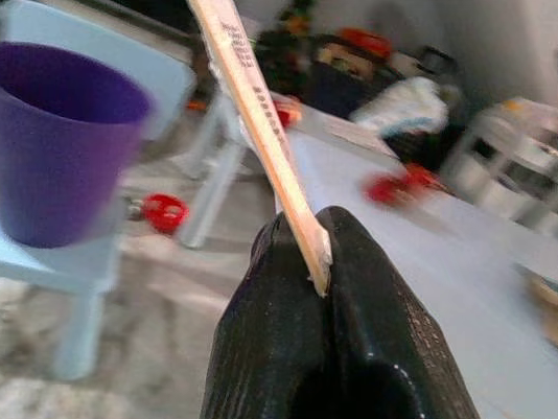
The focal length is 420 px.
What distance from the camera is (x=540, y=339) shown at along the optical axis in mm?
361

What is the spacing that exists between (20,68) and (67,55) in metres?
0.084

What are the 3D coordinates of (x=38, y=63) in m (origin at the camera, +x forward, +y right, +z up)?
(0.766, -0.445, 0.270)

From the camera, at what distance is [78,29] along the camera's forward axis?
0.820 meters

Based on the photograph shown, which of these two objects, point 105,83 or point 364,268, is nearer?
point 364,268

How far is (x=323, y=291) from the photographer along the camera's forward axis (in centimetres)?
6.5

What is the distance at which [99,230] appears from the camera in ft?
2.799

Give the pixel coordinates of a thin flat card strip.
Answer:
(241, 74)

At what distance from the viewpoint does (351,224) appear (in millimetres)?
78

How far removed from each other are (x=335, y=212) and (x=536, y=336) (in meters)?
0.361

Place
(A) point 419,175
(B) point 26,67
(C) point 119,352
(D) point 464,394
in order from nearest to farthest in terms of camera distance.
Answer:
(D) point 464,394, (A) point 419,175, (B) point 26,67, (C) point 119,352

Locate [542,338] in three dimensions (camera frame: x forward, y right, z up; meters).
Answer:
(0.364, 0.223, -0.108)

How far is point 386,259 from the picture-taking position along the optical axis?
0.071 m

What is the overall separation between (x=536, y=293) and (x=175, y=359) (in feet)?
2.693

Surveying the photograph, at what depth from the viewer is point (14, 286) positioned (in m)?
0.974

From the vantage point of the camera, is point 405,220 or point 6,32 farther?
point 6,32

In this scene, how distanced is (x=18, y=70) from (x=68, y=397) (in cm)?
63.5

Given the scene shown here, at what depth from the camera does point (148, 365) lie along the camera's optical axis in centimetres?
97.1
